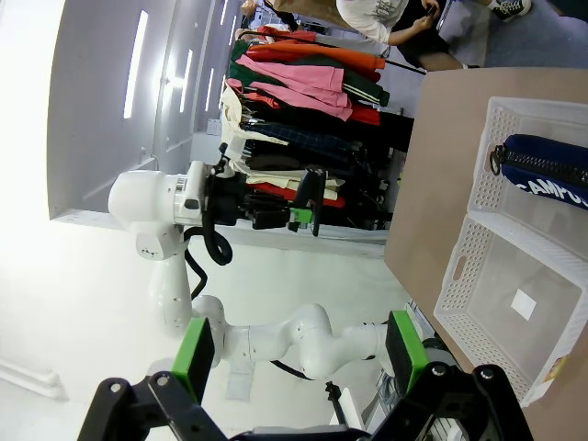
Relative to the camera, the baskets at x=496, y=277 sits at a depth of 53 cm.
In the comparison between pixel x=162, y=56 and pixel x=18, y=179, the closer to the camera is pixel x=18, y=179.
In the depth comparison of pixel x=381, y=316 and pixel x=537, y=324, the closer one is pixel x=537, y=324.
Of pixel x=333, y=398 and pixel x=176, y=82, the more distant from the viewpoint is pixel x=176, y=82.
Seen from the camera, pixel x=268, y=390 lies at a depth of 222 cm.
